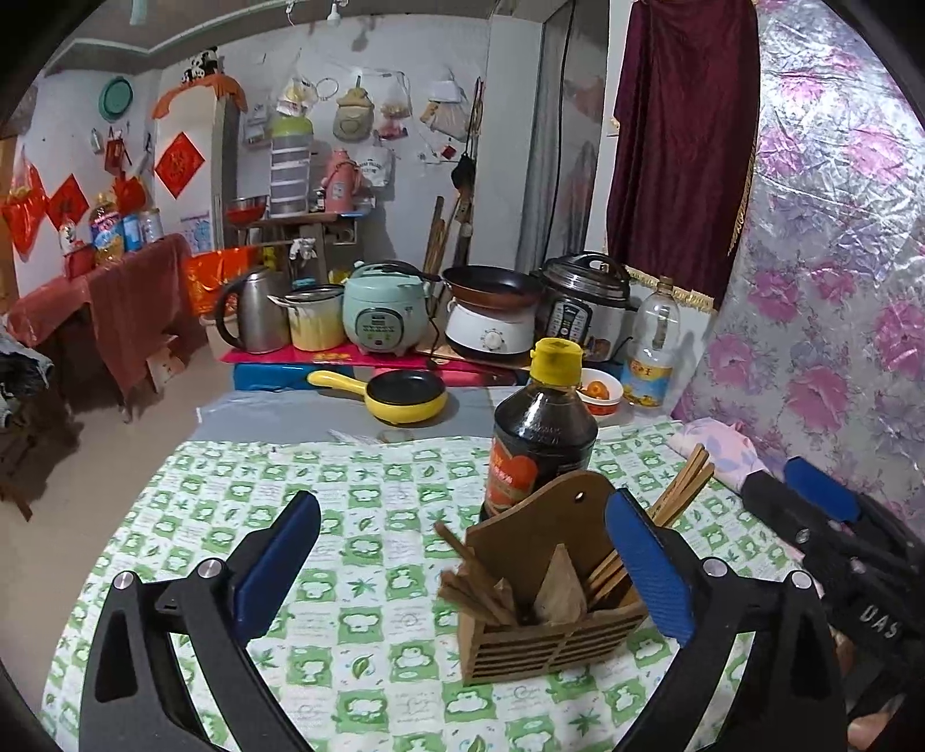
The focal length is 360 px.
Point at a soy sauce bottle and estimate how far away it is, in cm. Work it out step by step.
Location: (544, 427)
Endpoints: (537, 489), (557, 338)
Size in pixels = sqrt((557 - 537)^2 + (489 - 338)^2) = 152 px
Physical size ≈ 10.1 cm
Distance = focal length * physical size / size in pixels = 360 * 10.1 / 152 = 23.9 cm
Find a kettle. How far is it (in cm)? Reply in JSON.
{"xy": [261, 319], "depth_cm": 80.6}
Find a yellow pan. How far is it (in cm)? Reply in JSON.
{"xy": [399, 398], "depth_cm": 61.9}
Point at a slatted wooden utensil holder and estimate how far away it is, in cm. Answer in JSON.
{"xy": [515, 544], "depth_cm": 23.1}
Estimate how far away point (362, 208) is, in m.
1.803
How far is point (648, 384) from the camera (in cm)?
65.9
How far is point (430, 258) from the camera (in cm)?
219.6
